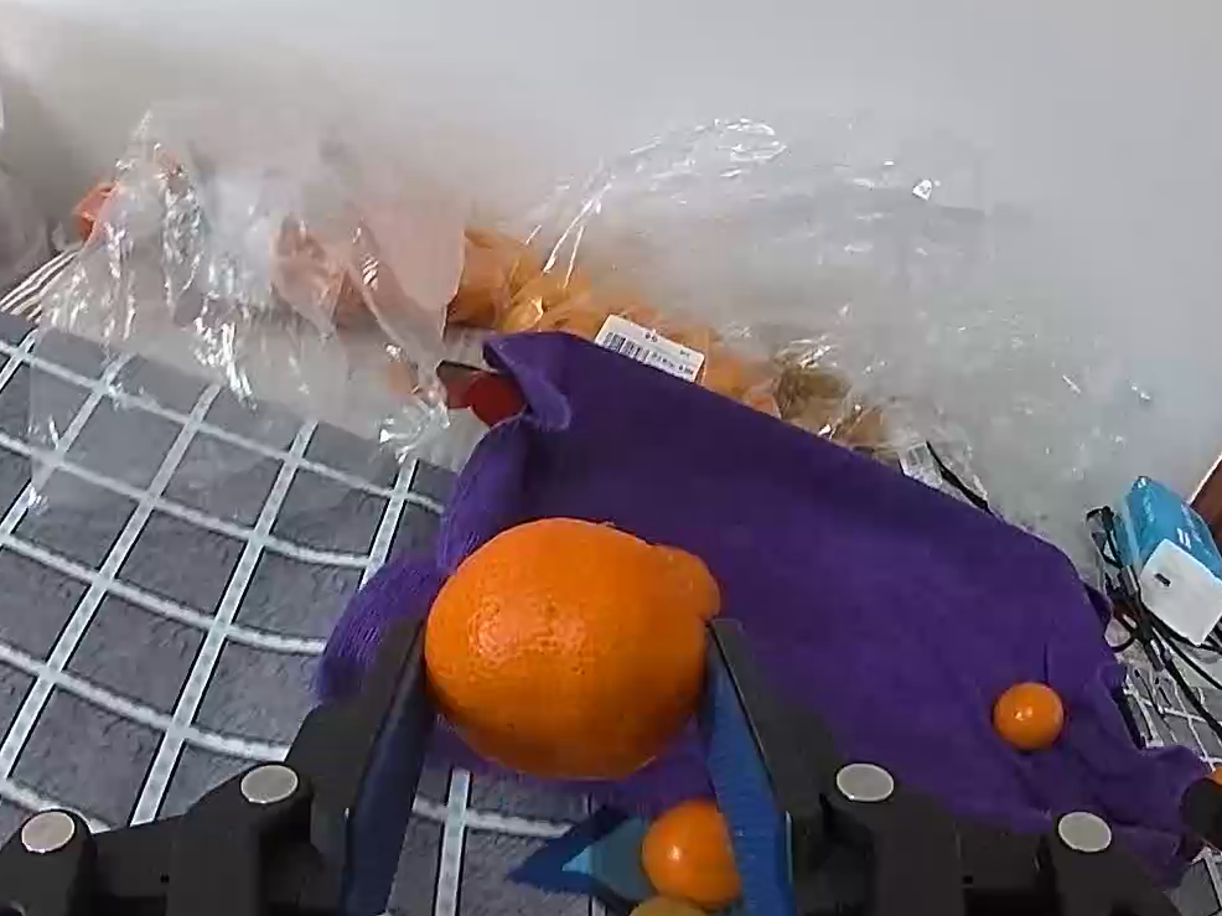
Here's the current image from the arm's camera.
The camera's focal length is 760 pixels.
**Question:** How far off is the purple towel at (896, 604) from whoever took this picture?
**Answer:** About 13.4 inches from the camera.

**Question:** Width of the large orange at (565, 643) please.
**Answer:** Around 1.6 inches across.

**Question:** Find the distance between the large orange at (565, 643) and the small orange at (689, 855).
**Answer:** approx 4.9 inches

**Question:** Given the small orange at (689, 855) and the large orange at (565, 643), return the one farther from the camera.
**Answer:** The small orange, by depth.

